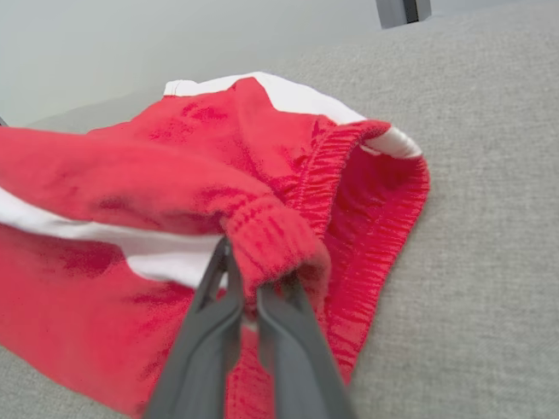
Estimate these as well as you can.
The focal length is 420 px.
What is the distance between the spot at pixel (416, 82) and the spot at pixel (437, 191), measured point to point?
A) 3.0 centimetres B) 5.5 centimetres C) 10.2 centimetres
-> C)
Estimate the real-world distance between the spot at pixel (23, 272) and the spot at pixel (510, 310).
A) 30.9 centimetres B) 19.4 centimetres
-> B)
The spot at pixel (53, 203) and the spot at pixel (437, 191): which of them is farther from the lens?
A) the spot at pixel (53, 203) B) the spot at pixel (437, 191)
-> B)
what is distance of the spot at pixel (510, 310) to the camera
A) 6.9 centimetres B) 13.8 centimetres
-> B)
distance from the spot at pixel (386, 255) to the spot at pixel (53, 203)?
A) 12.5 centimetres B) 19.4 centimetres
-> A)
Quick one: depth of the spot at pixel (416, 82)?
A) 43.8 centimetres B) 25.9 centimetres
-> B)
What's the camera depth reading for the spot at pixel (17, 103)?
A) 55.5 centimetres B) 30.5 centimetres C) 183.6 centimetres D) 100.9 centimetres
-> D)
